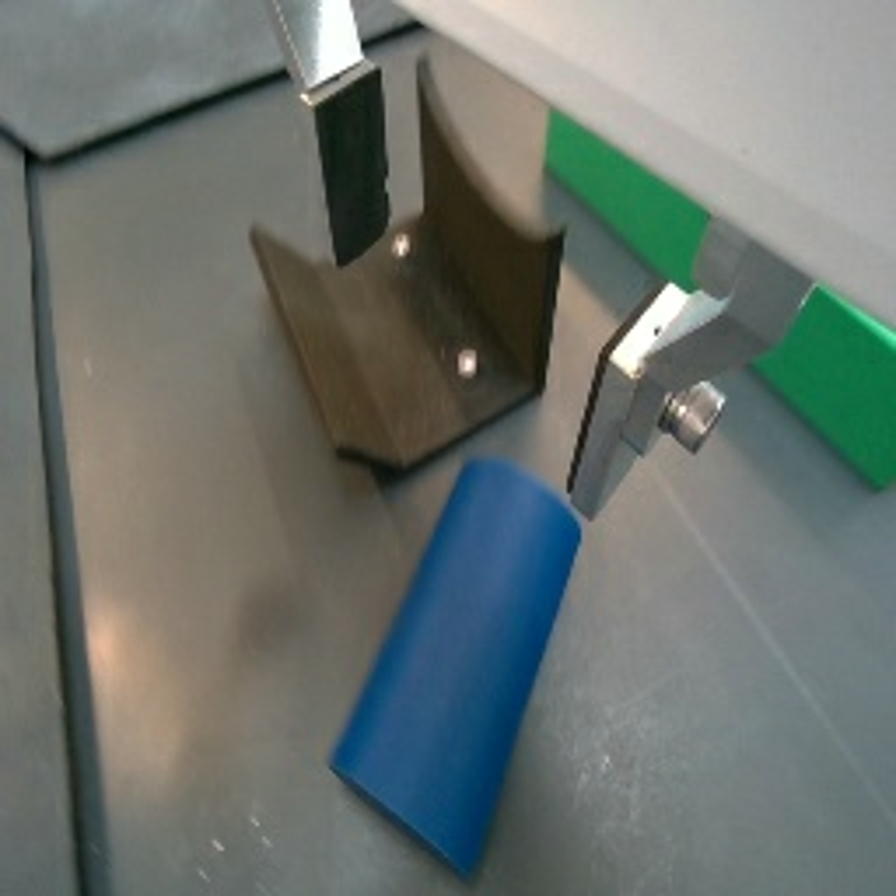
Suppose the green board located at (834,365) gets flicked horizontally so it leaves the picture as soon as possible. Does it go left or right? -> Right.
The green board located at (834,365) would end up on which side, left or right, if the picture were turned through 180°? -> Left.
